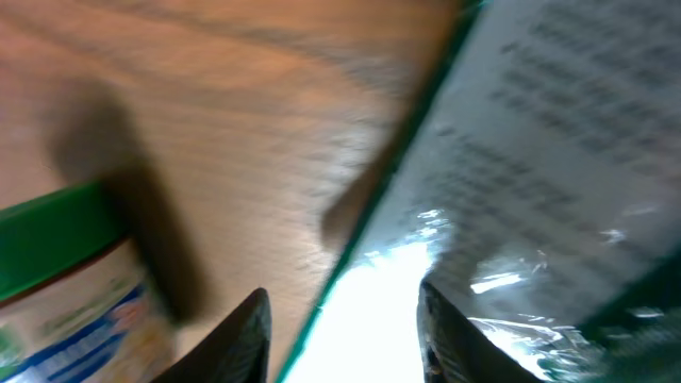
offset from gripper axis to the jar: left 82 millimetres, down 16 millimetres
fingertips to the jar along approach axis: 11 millimetres
